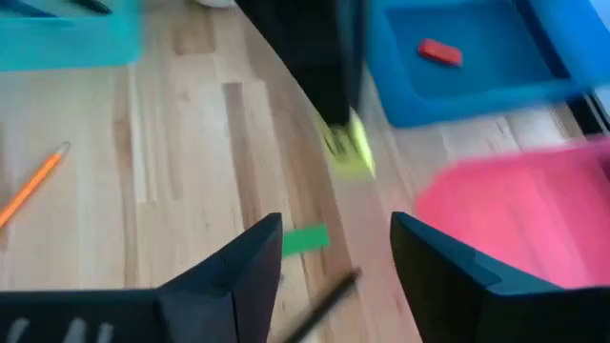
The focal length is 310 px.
The orange pencil at column 53, row 158 sits 11.1 inches from the gripper's fingertips.
